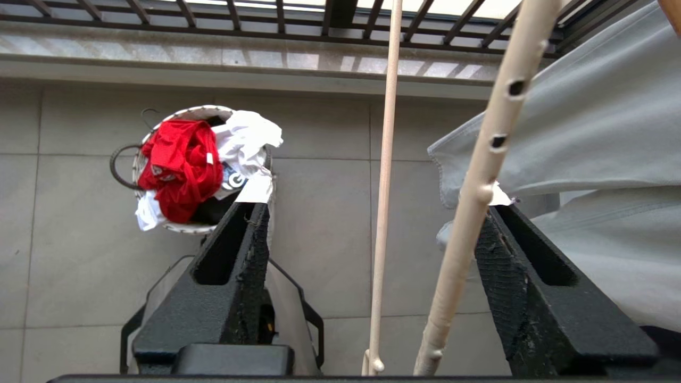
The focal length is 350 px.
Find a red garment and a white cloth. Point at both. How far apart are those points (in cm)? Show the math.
Red garment: pixel (183, 171), depth ≈ 84.8 cm
White cloth: pixel (152, 218), depth ≈ 91.6 cm
Difference in the image plane ≈ 16.8 cm
Depth difference = 91.6 − 84.8 = 6.8 cm
Distance = √(difference in the image plane² + depth difference²) = √(16.8² + 6.8²) = 18.1 cm
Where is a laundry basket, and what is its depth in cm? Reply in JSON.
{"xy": [197, 113], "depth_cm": 94.7}
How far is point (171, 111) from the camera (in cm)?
125.0
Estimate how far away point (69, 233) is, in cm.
120.6
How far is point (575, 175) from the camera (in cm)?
49.3
